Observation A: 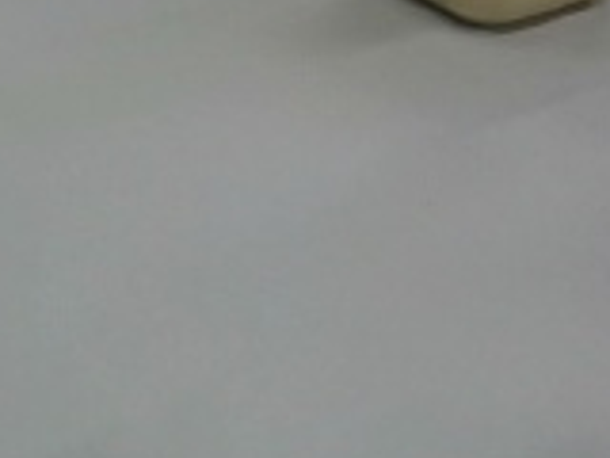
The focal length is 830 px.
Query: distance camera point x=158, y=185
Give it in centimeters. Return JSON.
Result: {"estimate_cm": 24.2}
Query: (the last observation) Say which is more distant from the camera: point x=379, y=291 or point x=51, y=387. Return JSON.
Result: {"estimate": "point x=379, y=291"}
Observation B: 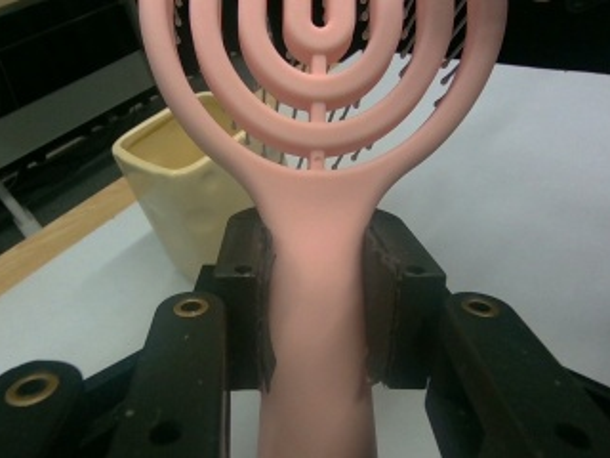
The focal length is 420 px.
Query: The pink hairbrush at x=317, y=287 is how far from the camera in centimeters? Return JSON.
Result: {"estimate_cm": 7.9}
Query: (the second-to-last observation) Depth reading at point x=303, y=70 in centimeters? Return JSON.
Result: {"estimate_cm": 29.7}
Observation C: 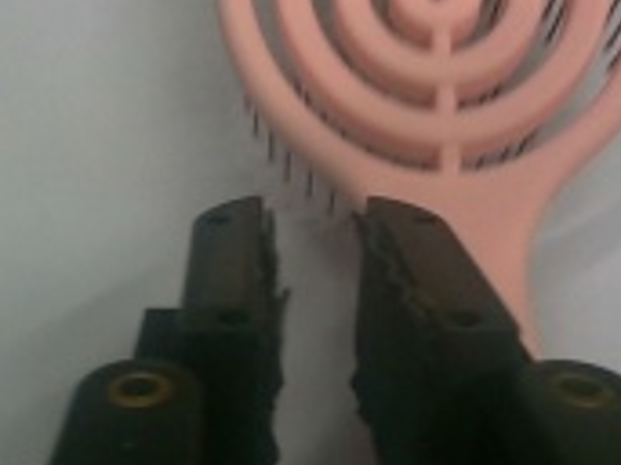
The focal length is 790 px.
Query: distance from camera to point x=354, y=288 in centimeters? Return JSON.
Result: {"estimate_cm": 14.4}
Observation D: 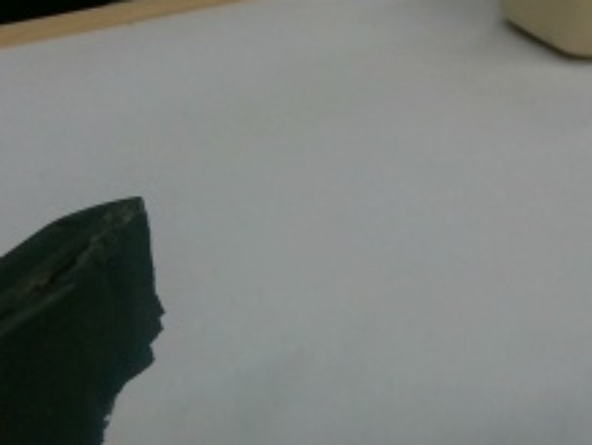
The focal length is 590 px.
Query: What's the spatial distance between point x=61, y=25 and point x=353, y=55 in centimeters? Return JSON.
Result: {"estimate_cm": 23.5}
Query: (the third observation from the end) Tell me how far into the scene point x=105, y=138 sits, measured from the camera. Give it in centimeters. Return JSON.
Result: {"estimate_cm": 197.6}
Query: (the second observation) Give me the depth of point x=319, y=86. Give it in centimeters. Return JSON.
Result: {"estimate_cm": 7.9}
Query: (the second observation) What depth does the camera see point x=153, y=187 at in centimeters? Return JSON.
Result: {"estimate_cm": 23.0}
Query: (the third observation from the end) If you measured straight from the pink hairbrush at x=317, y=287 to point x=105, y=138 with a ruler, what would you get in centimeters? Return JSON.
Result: {"estimate_cm": 218.9}
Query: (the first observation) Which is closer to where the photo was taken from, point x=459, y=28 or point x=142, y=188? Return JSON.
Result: {"estimate": "point x=142, y=188"}
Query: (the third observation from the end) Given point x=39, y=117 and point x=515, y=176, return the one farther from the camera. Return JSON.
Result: {"estimate": "point x=39, y=117"}
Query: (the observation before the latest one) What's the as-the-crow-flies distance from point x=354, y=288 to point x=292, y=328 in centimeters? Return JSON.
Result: {"estimate_cm": 1.3}
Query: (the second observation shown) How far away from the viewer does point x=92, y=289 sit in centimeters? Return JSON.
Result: {"estimate_cm": 31.7}
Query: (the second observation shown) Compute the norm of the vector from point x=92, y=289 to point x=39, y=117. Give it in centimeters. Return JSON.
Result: {"estimate_cm": 145.1}
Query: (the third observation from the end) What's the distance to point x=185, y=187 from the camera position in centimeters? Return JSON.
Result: {"estimate_cm": 21.7}
